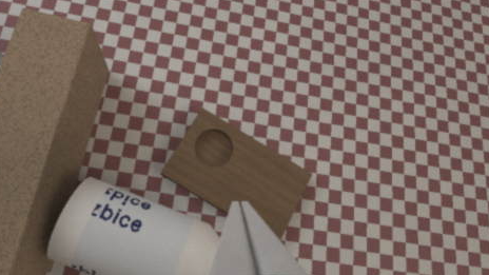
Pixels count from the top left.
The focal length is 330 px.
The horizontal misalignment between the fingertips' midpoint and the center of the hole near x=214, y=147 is 0.051 m.
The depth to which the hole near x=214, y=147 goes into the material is 0.006 m.
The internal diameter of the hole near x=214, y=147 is 0.029 m.
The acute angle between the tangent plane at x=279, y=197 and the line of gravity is 90°.
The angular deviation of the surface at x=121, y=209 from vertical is 54°.
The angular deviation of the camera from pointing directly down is 19°.
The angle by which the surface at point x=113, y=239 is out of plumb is 88°.
